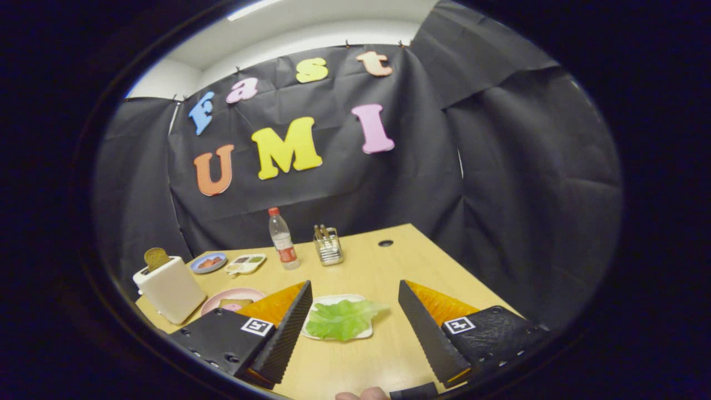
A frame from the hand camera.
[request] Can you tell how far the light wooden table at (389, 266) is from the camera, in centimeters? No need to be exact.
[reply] 45 cm.
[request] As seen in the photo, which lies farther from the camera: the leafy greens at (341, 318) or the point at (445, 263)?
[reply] The point at (445, 263).
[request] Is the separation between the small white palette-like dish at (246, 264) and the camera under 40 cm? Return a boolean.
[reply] False
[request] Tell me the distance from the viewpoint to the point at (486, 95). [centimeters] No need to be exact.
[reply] 47 cm.
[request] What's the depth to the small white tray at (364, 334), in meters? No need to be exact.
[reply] 0.21 m.
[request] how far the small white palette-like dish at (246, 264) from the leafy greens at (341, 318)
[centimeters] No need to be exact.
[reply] 51 cm.
